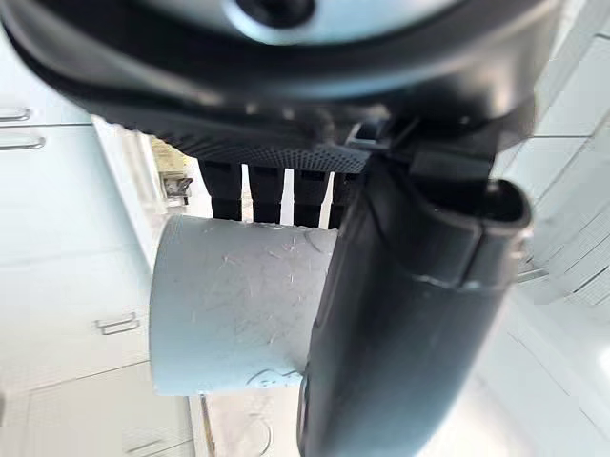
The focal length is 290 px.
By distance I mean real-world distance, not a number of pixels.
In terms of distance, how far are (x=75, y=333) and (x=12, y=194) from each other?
0.675 metres

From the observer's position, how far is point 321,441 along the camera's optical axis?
0.076 m

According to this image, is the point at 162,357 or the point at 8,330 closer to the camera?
the point at 162,357

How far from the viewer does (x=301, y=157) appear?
80 mm

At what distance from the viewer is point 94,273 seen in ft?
3.250

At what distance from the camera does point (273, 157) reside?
83 millimetres

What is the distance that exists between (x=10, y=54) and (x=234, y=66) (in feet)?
2.811

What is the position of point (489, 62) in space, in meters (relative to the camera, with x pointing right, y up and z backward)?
(0.026, 0.028, -0.045)

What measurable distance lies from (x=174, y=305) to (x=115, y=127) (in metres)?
0.798

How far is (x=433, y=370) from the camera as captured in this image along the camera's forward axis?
0.200ft

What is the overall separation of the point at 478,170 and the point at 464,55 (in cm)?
1.9

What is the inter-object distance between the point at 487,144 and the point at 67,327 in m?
1.507

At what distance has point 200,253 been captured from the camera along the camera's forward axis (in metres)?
0.111

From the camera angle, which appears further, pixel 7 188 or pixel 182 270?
pixel 7 188

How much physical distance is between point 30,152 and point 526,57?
0.980 m

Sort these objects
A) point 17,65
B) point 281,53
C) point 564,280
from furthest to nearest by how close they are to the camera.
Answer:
point 564,280, point 17,65, point 281,53

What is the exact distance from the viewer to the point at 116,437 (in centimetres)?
125.1

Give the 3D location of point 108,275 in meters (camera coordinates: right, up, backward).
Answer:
(-0.740, -0.124, -1.018)

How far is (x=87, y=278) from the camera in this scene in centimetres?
99.7

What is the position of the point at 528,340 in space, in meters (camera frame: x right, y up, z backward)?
(1.176, -0.562, -1.622)

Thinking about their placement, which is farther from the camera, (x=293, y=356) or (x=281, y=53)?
(x=293, y=356)

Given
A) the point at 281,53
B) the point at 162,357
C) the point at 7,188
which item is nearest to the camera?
the point at 281,53

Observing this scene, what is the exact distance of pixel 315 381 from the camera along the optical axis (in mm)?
76
